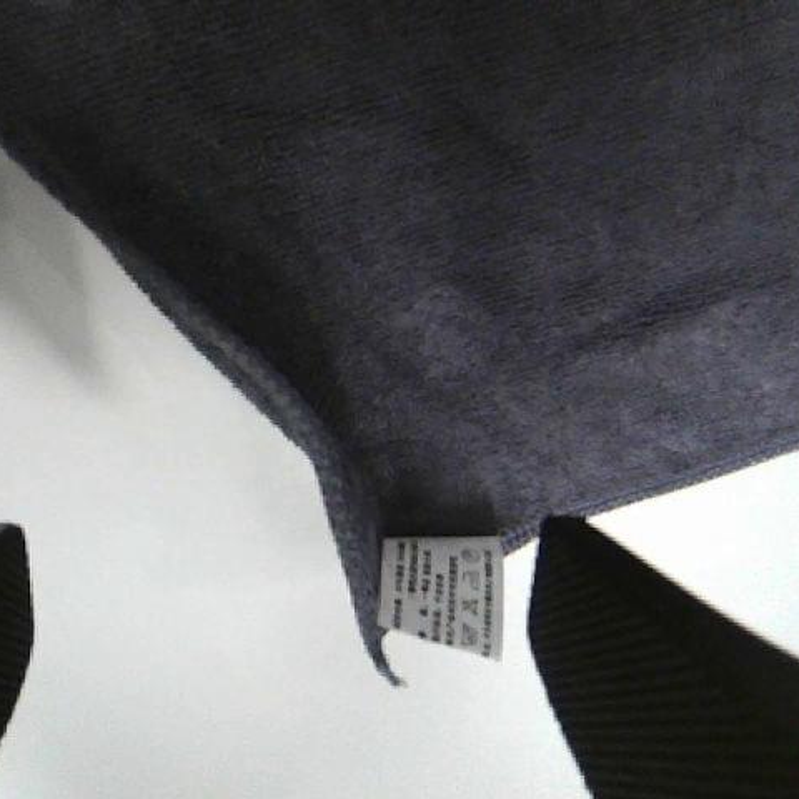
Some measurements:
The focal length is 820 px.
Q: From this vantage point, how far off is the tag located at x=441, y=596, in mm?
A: ~174 mm
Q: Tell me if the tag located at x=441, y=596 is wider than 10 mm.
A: Yes
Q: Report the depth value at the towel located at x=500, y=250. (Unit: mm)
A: ~153 mm
